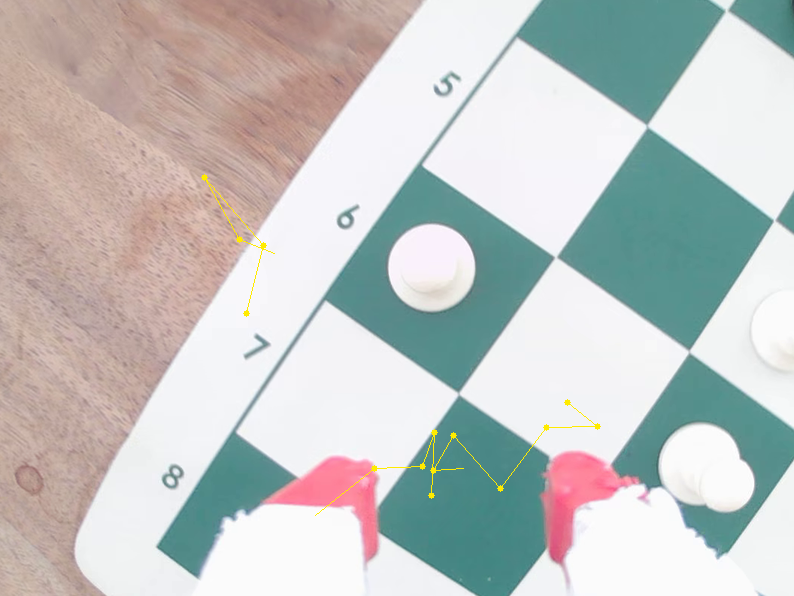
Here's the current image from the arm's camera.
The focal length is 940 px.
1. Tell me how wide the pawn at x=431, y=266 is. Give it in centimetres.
1.9 cm
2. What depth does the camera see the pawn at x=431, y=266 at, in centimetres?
19.9 cm
